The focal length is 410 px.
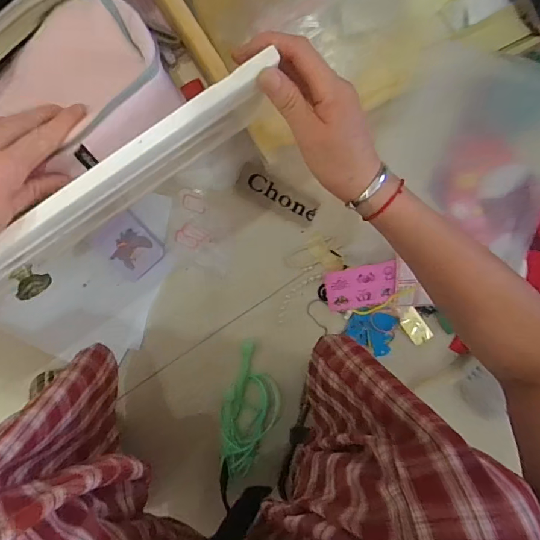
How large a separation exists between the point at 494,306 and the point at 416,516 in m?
0.166

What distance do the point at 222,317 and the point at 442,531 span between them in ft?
1.401

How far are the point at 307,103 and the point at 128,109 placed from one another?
136 millimetres

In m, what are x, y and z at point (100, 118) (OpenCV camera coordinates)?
(-0.126, -0.113, 0.308)

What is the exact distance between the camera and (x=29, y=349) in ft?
1.909

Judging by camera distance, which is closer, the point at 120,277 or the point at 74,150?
the point at 74,150

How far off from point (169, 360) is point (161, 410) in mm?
77

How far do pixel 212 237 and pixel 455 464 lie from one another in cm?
42.0

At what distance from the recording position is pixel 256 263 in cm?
59.3

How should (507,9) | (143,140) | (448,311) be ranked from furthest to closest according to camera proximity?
(507,9), (448,311), (143,140)

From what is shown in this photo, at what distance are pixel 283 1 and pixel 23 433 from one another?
49.1 centimetres

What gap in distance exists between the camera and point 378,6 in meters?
0.461

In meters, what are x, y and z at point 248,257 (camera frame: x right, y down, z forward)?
(-0.031, -0.018, 0.592)

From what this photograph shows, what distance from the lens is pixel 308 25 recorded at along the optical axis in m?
0.456

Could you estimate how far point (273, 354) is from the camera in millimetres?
619

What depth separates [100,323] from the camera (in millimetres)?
589

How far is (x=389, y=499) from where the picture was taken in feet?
0.801

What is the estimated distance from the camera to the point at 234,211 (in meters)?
0.575

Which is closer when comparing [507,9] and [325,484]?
[325,484]

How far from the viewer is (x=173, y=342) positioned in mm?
614

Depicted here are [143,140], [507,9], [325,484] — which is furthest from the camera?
[507,9]

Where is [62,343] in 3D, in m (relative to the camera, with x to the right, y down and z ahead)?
(-0.293, 0.104, 0.586)
